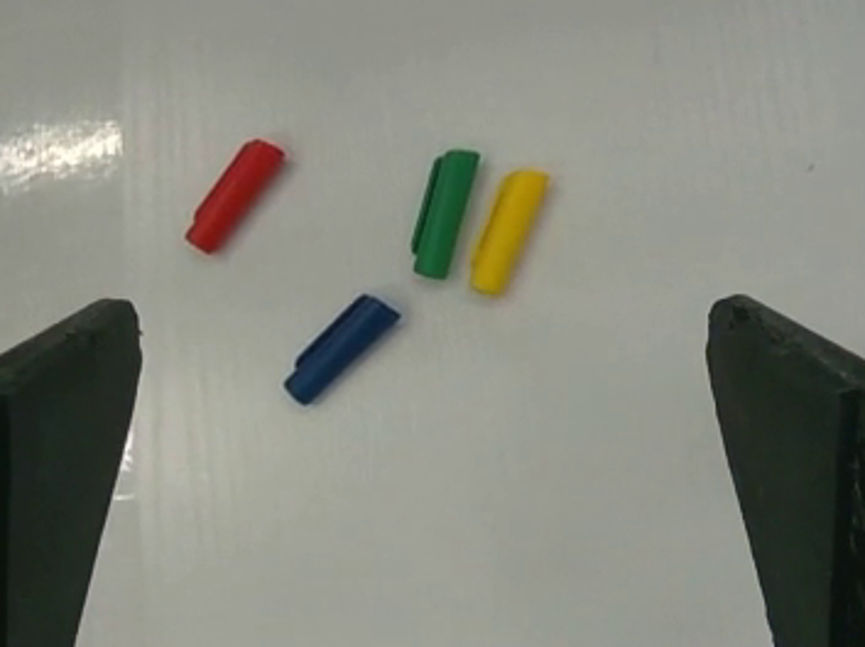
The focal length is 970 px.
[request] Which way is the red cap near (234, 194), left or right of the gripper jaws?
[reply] left
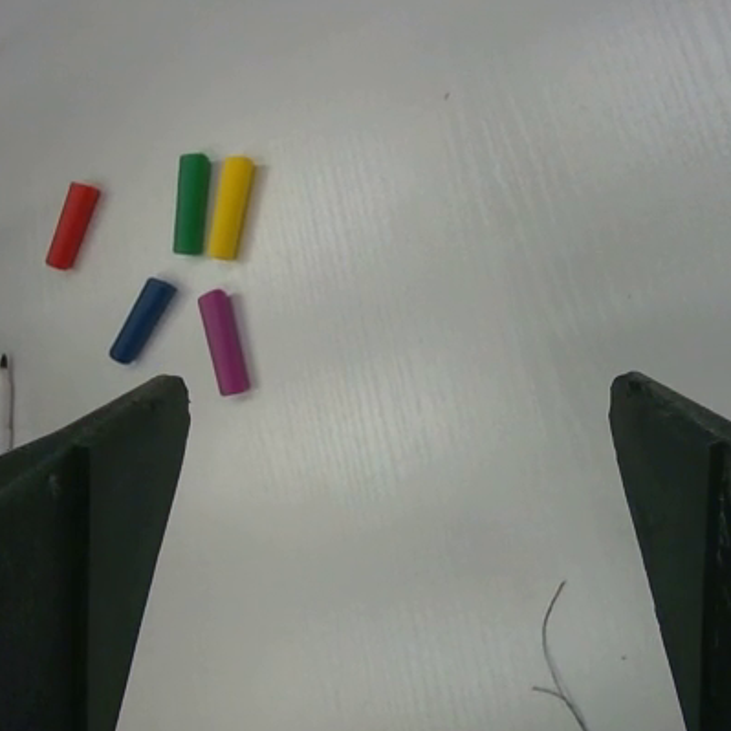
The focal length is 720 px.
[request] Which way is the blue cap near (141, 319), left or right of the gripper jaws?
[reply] left
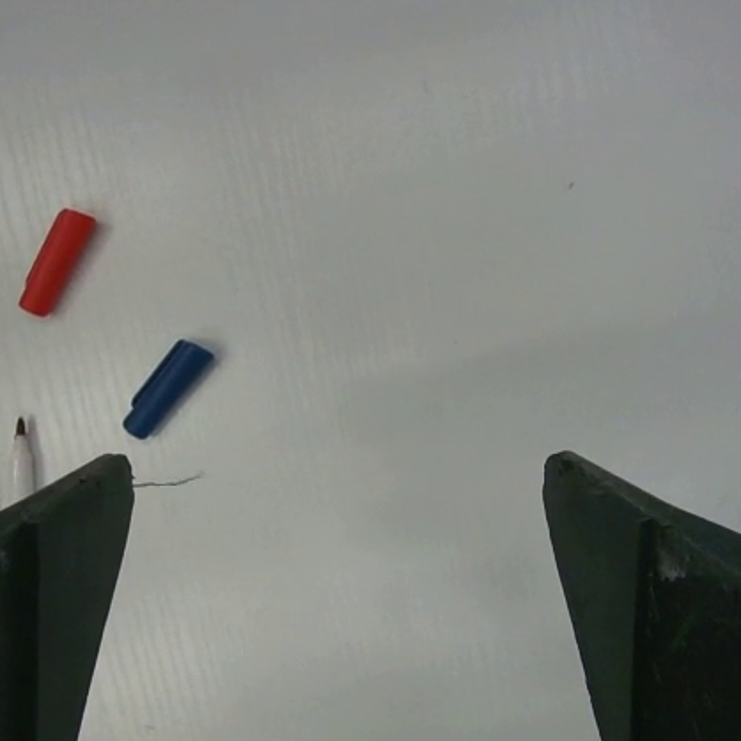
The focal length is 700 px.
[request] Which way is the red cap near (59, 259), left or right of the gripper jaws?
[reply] left
